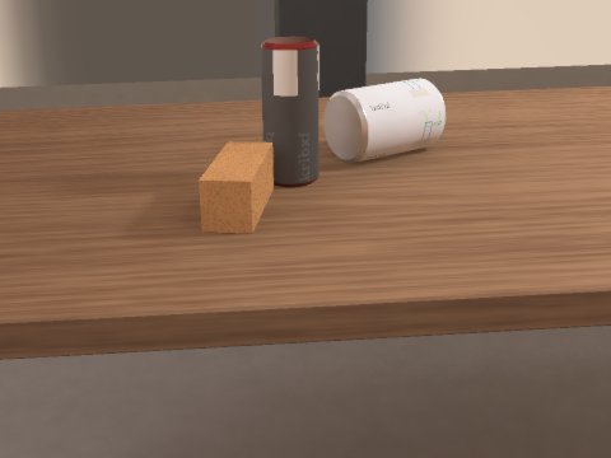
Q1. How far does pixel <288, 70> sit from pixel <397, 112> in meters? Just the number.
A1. 0.145

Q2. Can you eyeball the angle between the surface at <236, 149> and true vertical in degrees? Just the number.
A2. 90

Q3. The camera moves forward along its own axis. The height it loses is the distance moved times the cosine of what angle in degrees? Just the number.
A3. 68

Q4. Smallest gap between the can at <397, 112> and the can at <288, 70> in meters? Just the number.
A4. 0.047

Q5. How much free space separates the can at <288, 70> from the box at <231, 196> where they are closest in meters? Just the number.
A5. 0.006

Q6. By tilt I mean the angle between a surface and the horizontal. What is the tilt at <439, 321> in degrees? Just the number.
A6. 90

